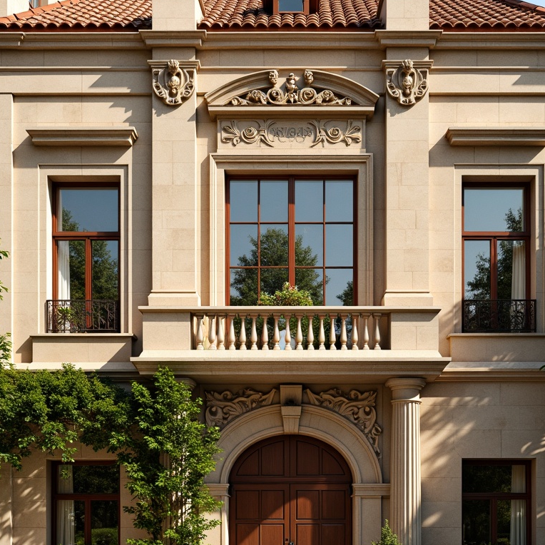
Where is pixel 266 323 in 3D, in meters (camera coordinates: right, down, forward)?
(-0.12, 1.02, 15.96)

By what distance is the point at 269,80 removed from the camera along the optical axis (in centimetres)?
1720

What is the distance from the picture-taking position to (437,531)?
52.7 feet

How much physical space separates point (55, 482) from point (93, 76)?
8.62m

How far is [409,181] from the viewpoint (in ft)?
54.8

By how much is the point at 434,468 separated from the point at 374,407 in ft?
5.67

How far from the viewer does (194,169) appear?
1688cm

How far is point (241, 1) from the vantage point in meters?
20.9

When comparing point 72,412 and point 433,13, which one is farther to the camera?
point 433,13

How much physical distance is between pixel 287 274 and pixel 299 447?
3.67 meters

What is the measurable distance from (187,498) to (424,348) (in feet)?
17.9

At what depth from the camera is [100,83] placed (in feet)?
56.8

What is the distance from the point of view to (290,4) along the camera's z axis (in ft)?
64.7

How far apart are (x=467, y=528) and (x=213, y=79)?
1084 cm

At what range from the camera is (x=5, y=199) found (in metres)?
17.0

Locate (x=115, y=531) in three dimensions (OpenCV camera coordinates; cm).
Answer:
(-323, 531, 1644)

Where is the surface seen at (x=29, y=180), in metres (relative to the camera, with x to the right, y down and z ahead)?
(-5.16, -1.95, 17.20)

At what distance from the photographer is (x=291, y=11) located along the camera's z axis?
19.6 meters

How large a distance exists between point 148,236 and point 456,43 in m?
7.74
